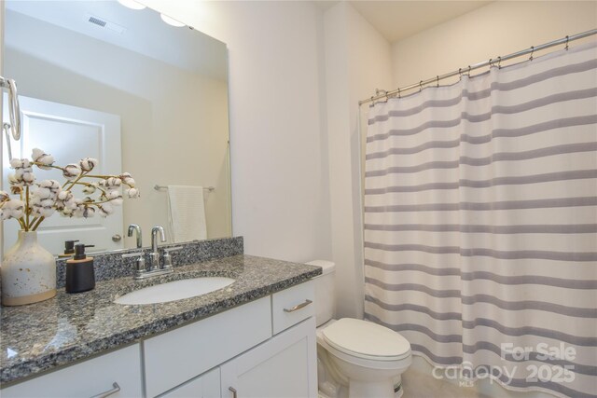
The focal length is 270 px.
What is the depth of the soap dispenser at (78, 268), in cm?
85.5
